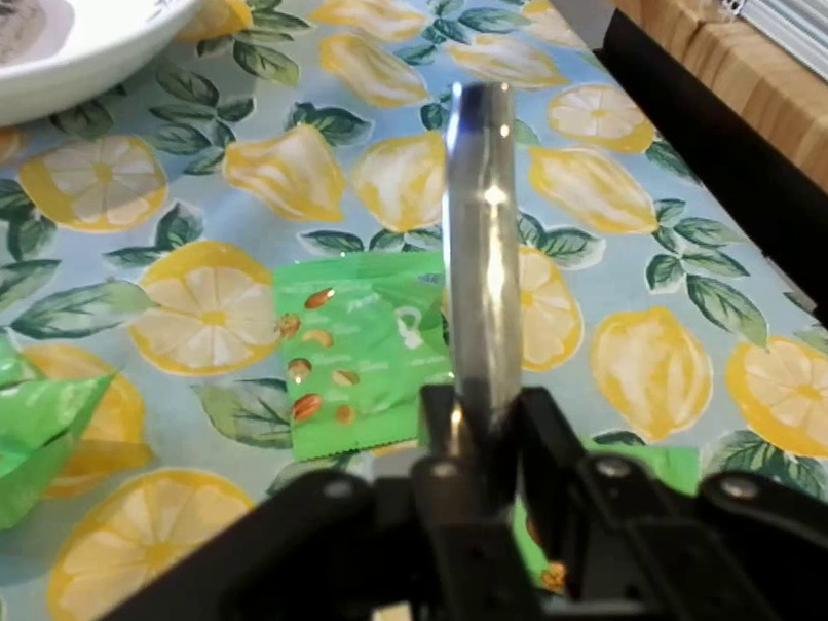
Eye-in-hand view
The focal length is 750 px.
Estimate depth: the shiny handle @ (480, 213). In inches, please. About 6.2 in.
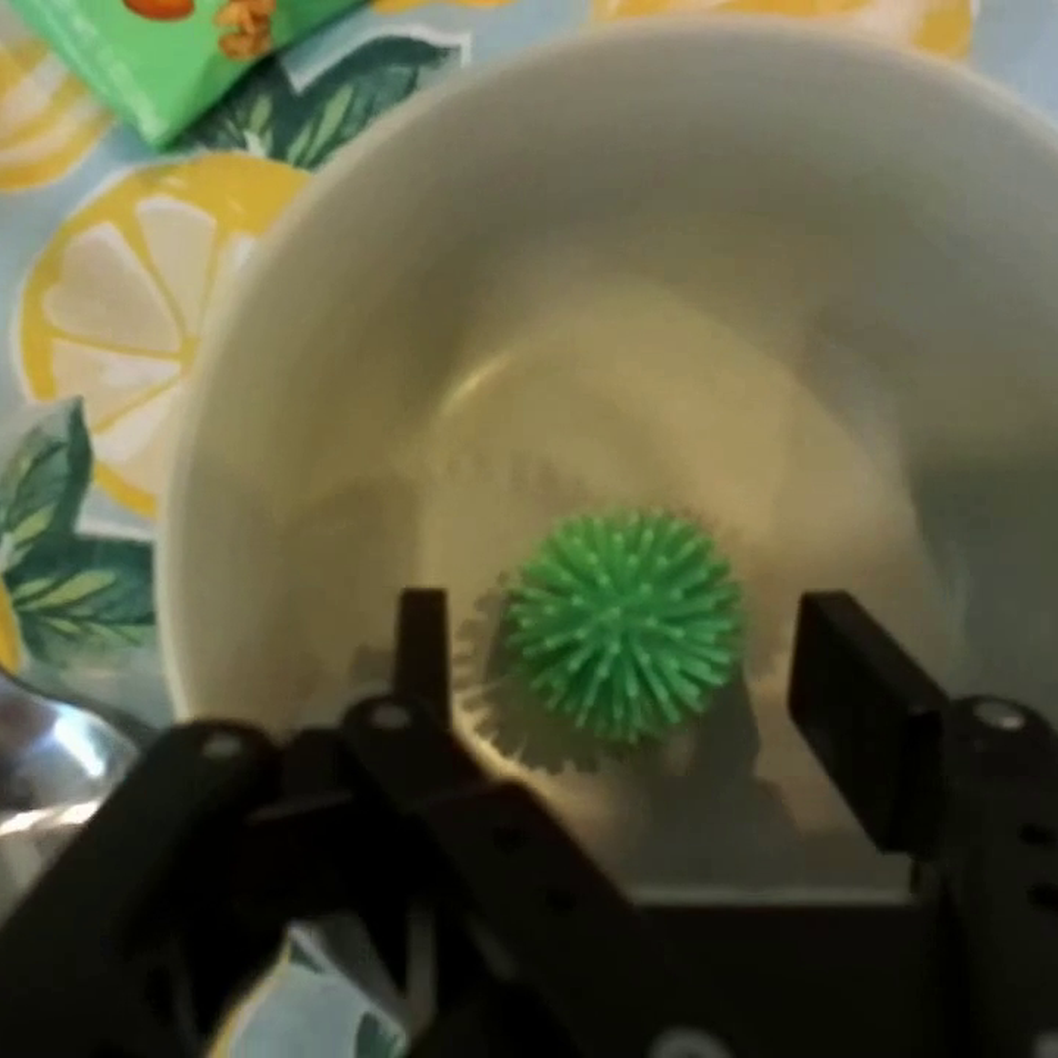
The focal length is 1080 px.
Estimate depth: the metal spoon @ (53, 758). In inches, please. About 7.4 in.
